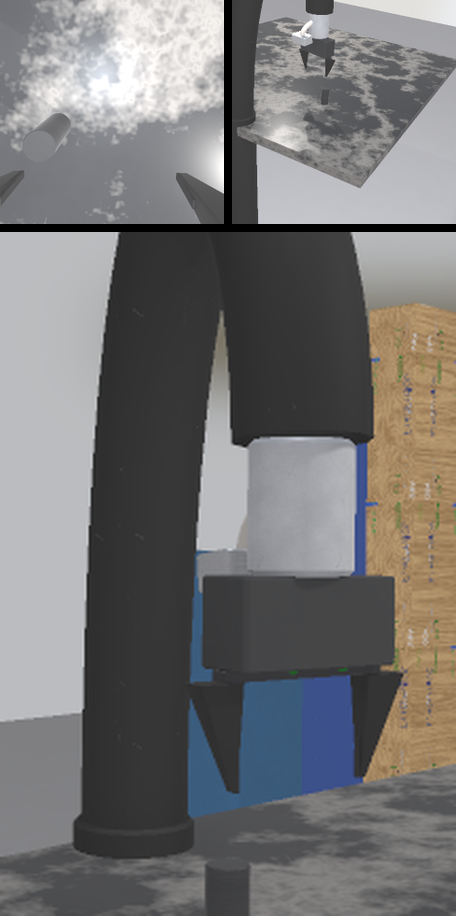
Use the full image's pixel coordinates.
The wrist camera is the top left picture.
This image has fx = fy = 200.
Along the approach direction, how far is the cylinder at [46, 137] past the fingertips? 1.5 in
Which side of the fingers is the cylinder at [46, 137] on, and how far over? Left by 1.6 in
